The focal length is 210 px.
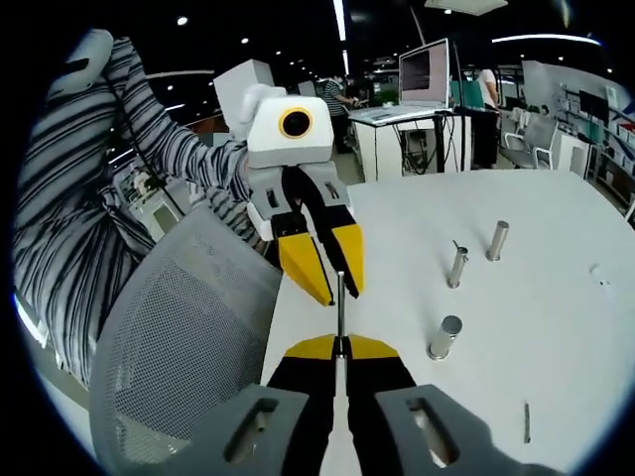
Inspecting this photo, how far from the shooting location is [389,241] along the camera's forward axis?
344mm

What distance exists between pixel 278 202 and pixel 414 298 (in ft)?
0.665

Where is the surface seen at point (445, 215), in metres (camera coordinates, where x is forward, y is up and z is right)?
(0.364, 0.053, 0.225)

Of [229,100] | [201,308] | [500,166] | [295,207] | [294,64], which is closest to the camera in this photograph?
[295,207]

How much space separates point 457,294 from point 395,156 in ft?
6.153

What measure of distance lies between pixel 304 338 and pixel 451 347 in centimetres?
17.5

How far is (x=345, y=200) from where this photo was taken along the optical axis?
159 millimetres

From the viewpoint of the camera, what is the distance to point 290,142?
0.517ft

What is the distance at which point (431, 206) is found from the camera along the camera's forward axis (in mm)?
397

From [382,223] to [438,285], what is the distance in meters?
0.169

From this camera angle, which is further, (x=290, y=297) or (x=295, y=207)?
(x=290, y=297)

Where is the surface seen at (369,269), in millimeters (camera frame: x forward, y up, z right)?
(305, -39, 58)

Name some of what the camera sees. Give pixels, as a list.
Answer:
- cotter pin [340, 302]

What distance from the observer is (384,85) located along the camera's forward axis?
3.268 m

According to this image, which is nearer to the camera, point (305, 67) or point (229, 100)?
point (229, 100)

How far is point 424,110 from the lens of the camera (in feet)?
1.509

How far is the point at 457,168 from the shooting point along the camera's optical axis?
1.698m

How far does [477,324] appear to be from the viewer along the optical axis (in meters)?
0.191
